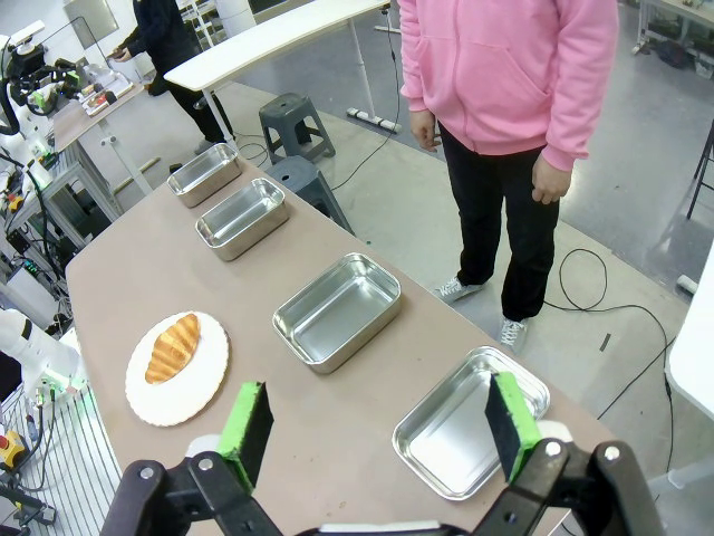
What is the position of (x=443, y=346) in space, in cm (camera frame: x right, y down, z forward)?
(12.6, 10.4, 57.9)

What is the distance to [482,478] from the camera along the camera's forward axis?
43.5cm

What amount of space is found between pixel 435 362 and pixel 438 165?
1860 millimetres

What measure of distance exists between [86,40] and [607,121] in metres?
5.842

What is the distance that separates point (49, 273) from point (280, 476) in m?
2.476

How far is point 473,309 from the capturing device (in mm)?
1618

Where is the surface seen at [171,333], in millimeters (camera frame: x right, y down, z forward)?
(-330, 102, 659)

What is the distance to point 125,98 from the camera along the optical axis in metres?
1.743

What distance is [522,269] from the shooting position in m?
1.228

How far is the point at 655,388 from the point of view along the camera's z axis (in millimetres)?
1182

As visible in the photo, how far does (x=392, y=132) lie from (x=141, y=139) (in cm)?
259.7

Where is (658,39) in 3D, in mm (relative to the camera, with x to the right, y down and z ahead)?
(3058, -2398, 2750)

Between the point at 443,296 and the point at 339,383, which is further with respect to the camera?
the point at 443,296

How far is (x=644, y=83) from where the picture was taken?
2.330 meters

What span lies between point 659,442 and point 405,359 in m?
1.206

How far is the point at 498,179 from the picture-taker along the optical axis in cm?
113.7

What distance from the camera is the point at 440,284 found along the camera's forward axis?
1743 mm

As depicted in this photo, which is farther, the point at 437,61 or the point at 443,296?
the point at 443,296

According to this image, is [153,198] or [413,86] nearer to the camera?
[413,86]

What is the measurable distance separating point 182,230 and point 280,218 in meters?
0.280

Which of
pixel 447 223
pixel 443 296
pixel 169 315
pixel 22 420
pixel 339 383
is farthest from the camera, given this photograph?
pixel 447 223

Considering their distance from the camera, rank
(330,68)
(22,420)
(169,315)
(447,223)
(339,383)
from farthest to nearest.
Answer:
(330,68) → (447,223) → (22,420) → (169,315) → (339,383)

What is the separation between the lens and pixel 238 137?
2.933 m
